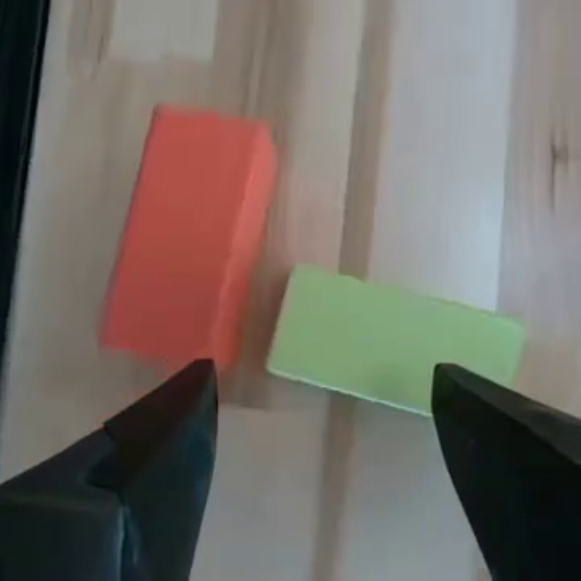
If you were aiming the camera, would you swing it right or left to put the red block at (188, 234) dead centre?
left

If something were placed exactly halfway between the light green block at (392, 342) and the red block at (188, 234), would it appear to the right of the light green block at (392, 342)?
no

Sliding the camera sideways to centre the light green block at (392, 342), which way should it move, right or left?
right

